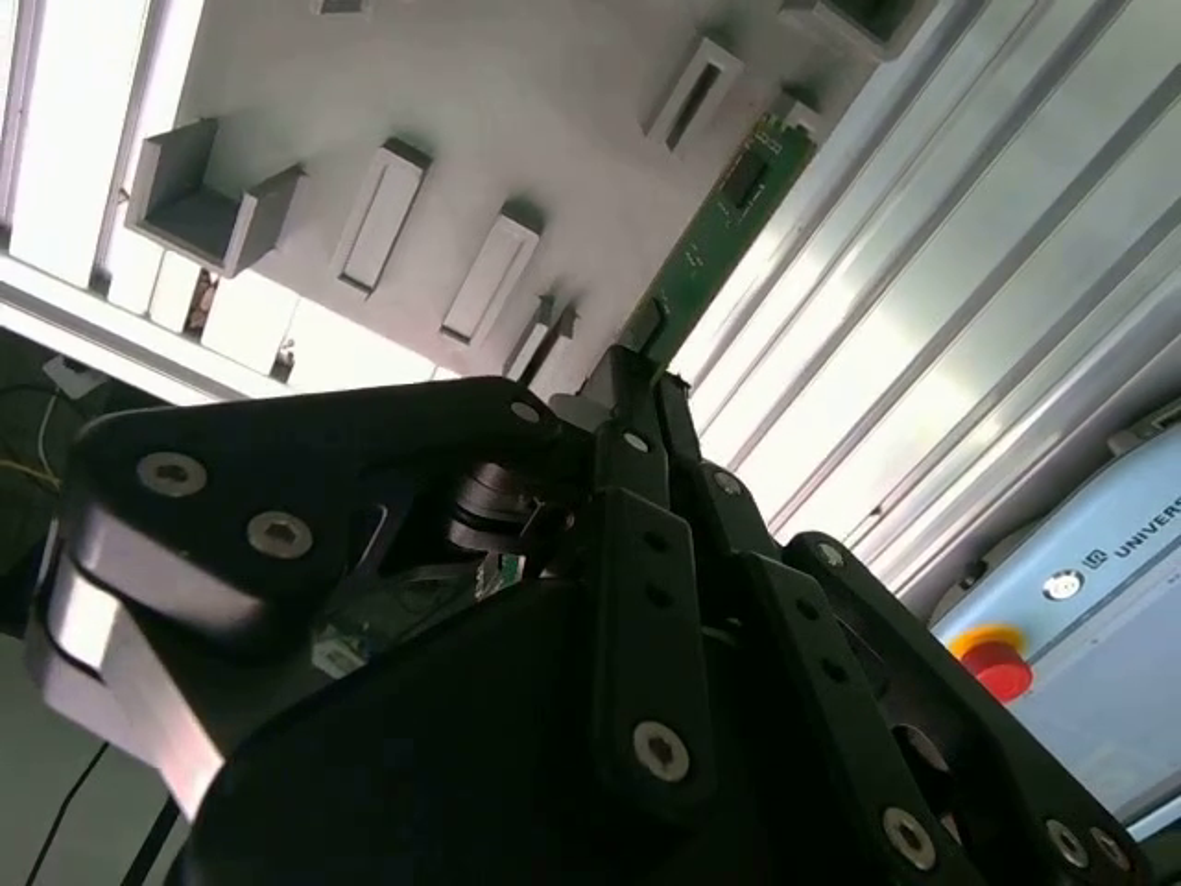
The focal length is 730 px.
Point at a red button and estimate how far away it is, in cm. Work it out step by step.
Position in the image: (993, 663)
Endpoints: (979, 647), (1023, 691)
Apparent span = sqrt((1023 - 979)**2 + (691 - 647)**2) = 62 px
True span ~ 2.7 cm
Distance from the camera = focal length * true span / apparent span = 730 * 2.7 / 62 = 31.8 cm
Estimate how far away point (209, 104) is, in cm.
26.0
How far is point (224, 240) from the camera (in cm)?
26.0
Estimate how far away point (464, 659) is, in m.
0.07
